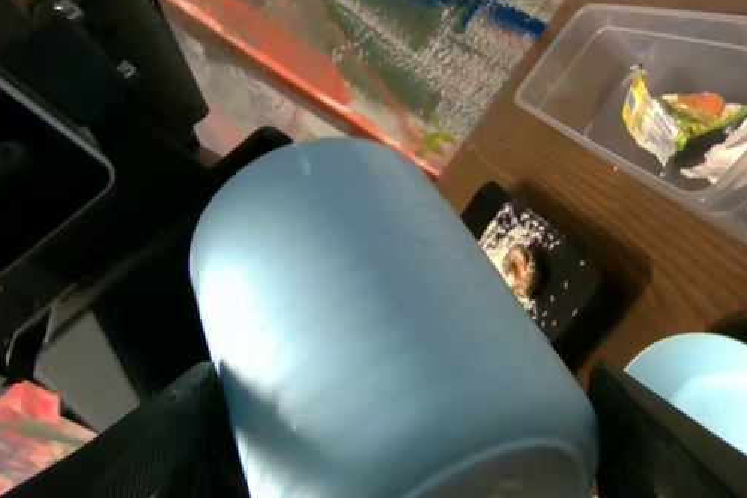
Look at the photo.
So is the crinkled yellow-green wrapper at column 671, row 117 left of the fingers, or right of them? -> right
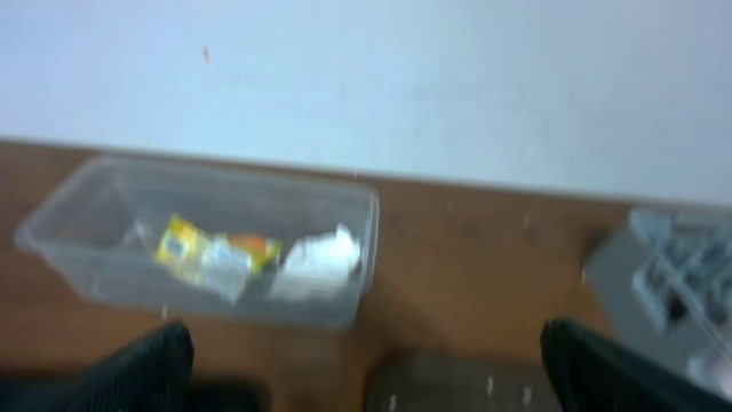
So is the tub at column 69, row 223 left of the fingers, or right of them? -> left
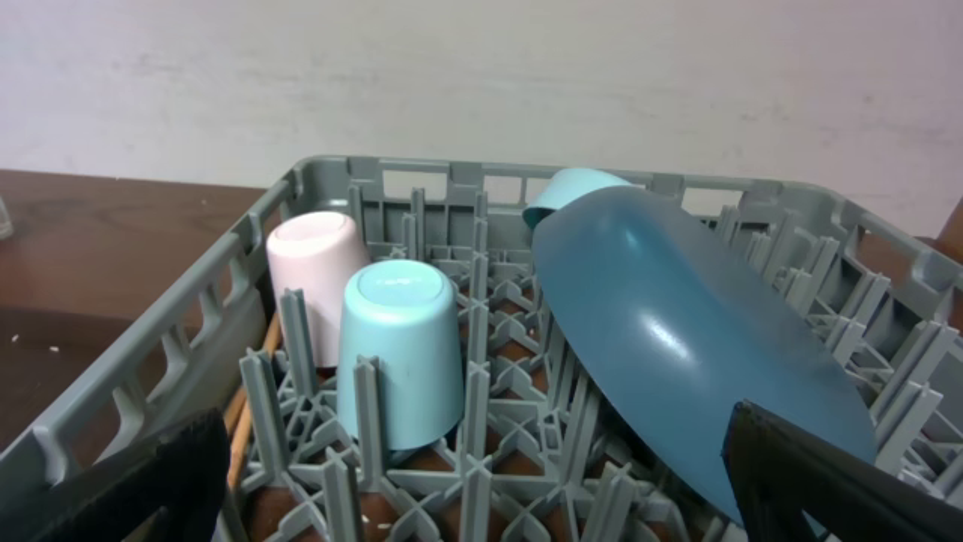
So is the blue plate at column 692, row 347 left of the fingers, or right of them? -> right
